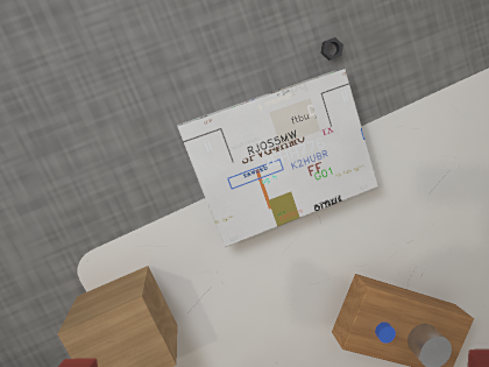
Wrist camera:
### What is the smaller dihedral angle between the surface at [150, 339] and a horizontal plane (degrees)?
0

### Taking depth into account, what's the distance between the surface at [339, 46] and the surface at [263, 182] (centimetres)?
10.4

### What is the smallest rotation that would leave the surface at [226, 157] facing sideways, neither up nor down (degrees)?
90

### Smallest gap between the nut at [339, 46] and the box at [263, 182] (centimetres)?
0.8

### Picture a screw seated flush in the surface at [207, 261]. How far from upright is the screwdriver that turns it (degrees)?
0

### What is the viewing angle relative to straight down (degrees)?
13

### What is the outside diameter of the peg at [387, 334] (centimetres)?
1.3

